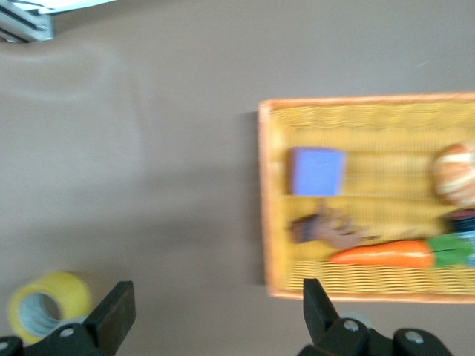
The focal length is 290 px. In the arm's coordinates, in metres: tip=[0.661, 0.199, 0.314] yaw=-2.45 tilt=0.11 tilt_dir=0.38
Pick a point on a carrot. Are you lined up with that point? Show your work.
Carrot: pixel (411, 254)
Spot straight below the gripper: (250, 200)
Offset right in the image: about 0.241 m
Offset up in the image: about -0.075 m
Image right, in the arm's axes = (cos(yaw), sin(yaw)) = (cos(-2.45), sin(-2.45)) = (-0.770, -0.638)
Image up, in the arm's axes = (-sin(yaw), cos(yaw)) = (0.638, -0.770)
Move = offset right * image right + offset up * image up = 0.241 * (-0.770, -0.638) + (-0.075) * (0.638, -0.770) = (-0.233, -0.096) m
Goal = tip + move = (0.661, 0.199) + (-0.233, -0.096) = (0.428, 0.103) m
Length of the move = sqrt((-0.233)^2 + (-0.096)^2) = 0.252 m
Lined up (within 0.02 m)? 0.252 >= 0.02, so no
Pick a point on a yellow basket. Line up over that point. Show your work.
Yellow basket: pixel (390, 136)
Spot straight below the gripper: (250, 200)
Offset right in the image: about 0.216 m
Offset up in the image: about 0.100 m
Image right, in the arm's axes = (cos(yaw), sin(yaw)) = (cos(-2.45), sin(-2.45)) = (-0.770, -0.638)
Image up, in the arm's axes = (-sin(yaw), cos(yaw)) = (0.638, -0.770)
Move = offset right * image right + offset up * image up = 0.216 * (-0.770, -0.638) + 0.100 * (0.638, -0.770) = (-0.103, -0.215) m
Goal = tip + move = (0.661, 0.199) + (-0.103, -0.215) = (0.558, -0.016) m
Length of the move = sqrt((-0.103)^2 + (-0.215)^2) = 0.238 m
Lined up to begin with (within 0.02 m)? 0.238 >= 0.02, so no
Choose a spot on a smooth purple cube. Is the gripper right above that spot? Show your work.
Smooth purple cube: pixel (317, 166)
Spot straight below the gripper: (250, 200)
Offset right in the image: about 0.095 m
Offset up in the image: about 0.057 m
Image right, in the arm's axes = (cos(yaw), sin(yaw)) = (cos(-2.45), sin(-2.45)) = (-0.770, -0.638)
Image up, in the arm's axes = (-sin(yaw), cos(yaw)) = (0.638, -0.770)
Move = offset right * image right + offset up * image up = 0.095 * (-0.770, -0.638) + 0.057 * (0.638, -0.770) = (-0.037, -0.105) m
Goal = tip + move = (0.661, 0.199) + (-0.037, -0.105) = (0.624, 0.094) m
Length of the move = sqrt((-0.037)^2 + (-0.105)^2) = 0.111 m
Lined up (within 0.02 m)? 0.111 >= 0.02, so no
